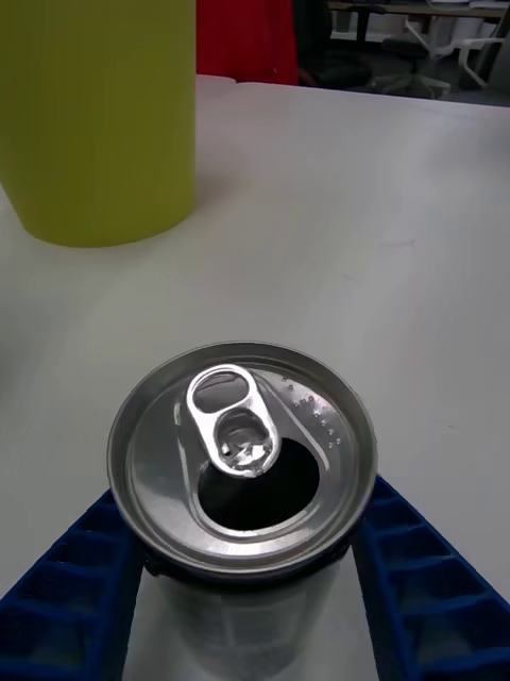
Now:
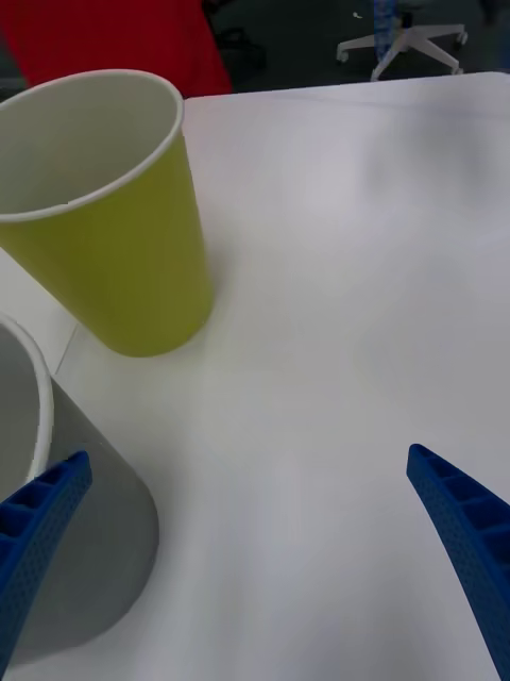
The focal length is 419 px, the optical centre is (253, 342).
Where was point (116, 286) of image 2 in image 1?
[22, 47]
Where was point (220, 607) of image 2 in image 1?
out of view
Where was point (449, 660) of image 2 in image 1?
out of view
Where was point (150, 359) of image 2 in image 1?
[71, 246]
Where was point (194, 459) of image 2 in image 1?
[50, 366]
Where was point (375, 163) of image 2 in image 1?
[443, 149]
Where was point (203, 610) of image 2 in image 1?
out of view
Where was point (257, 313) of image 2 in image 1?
[239, 234]
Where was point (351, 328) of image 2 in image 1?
[365, 274]
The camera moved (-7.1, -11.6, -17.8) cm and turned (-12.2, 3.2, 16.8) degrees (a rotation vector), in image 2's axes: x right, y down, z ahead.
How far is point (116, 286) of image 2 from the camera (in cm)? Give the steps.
Same point in image 1: (22, 47)
Lens distortion: small
Without the rotation = (22, 47) rotated by (12.2, -3.2, -16.8) degrees = (-166, -18)
Shift in y = -18 - 286 = -304 px
Pixels from centre = -18 - 342 = -360 px
Depth = (focal length * move down - pixels from centre * move ahead) / shift = (419 * (-11.6) - (-360) * (-17.8)) / (-304) = (-4860.4 - 6408) / (-304) = -11268.4 / (-304) = 37.1 cm
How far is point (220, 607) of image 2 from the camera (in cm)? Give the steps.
Same point in image 1: out of view, so can't triangulate
Depth ≈ 34.2 cm
